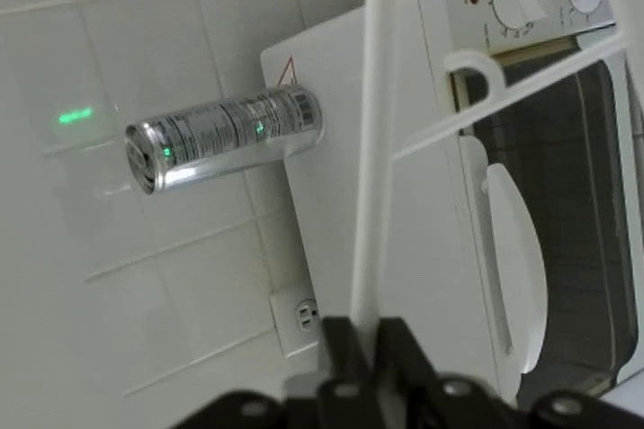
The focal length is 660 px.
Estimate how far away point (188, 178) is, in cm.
51.1
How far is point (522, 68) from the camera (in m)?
0.462
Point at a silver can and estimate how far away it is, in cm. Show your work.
Position in the image: (230, 135)
Edges: (129, 162), (320, 111)
Apparent span = √((320 − 129)² + (162 − 111)²) = 198 px
Real span ≈ 16.2 cm
Depth = focal length × real span ÷ apparent span = 660 × 16.2 ÷ 198 = 54.0 cm
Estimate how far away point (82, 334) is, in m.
0.593
